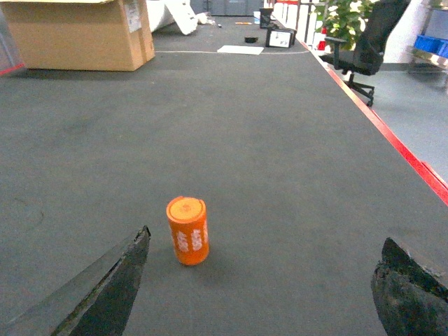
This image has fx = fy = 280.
length (the orange cap at pixel (187,230)): 0.089 meters
the orange cap at pixel (187,230) width (real): 0.044 meters
the orange cap at pixel (187,230) camera depth: 0.321 meters
